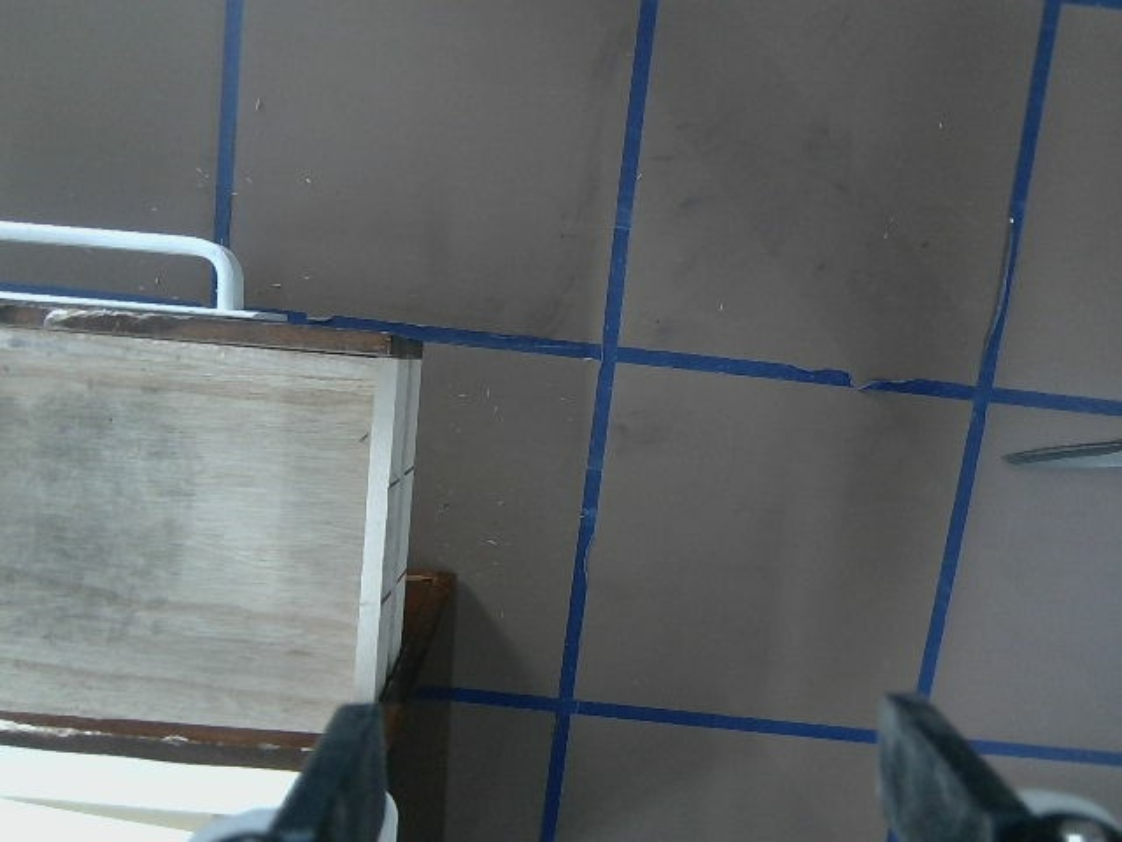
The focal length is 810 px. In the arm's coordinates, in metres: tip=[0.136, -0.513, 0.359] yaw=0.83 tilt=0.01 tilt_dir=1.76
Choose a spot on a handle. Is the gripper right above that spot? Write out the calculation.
Handle: at (18, 232)
Going straight down, the gripper lands at: (584, 460)
Gap right in the picture ≈ -0.250 m
Gap up in the picture ≈ 0.129 m
Picture right, in the arm's axes = (cos(yaw), sin(yaw)) = (cos(0.83), sin(0.83)) = (0.675, 0.738)
Picture up, in the arm's axes = (-sin(yaw), cos(yaw)) = (-0.738, 0.675)
Move = gap right · picture right + gap up · picture up = -0.250 · (0.675, 0.738) + 0.129 · (-0.738, 0.675) = (-0.264, -0.097) m
Target = tip + move = (0.136, -0.513) + (-0.264, -0.097) = (-0.128, -0.610) m
Length of the move = √((-0.264)² + (-0.097)²) = 0.281 m
Lined up (within 0.02 m)? 0.281 ≥ 0.02, so no
